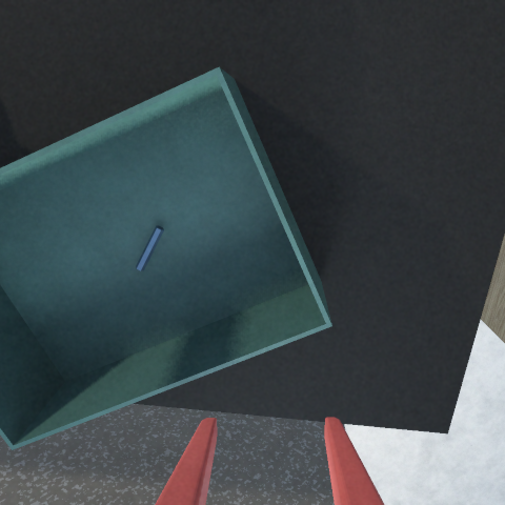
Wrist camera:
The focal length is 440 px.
For the TCP to aim directly at pixel (178, 23), the required in-plane correction is 0.071 metres to the left and 0.143 metres up.
To bring the fingertips to pixel (164, 62), the gripper must move 0.084 metres to the left, 0.115 metres up and 0.282 metres forward.
For the TCP to aim directly at pixel (139, 99), the required in-plane correction is 0.106 metres to the left and 0.088 metres up.
